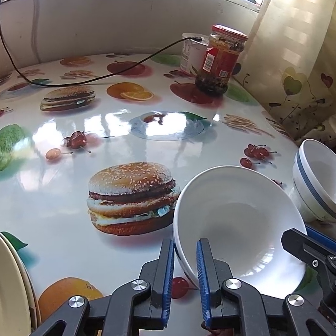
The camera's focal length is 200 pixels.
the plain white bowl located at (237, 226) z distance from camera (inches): 6.1
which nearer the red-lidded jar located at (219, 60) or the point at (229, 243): point at (229, 243)
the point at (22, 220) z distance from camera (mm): 157
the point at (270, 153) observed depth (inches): 11.4
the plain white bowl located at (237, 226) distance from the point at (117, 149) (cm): 15.8
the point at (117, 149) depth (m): 0.235
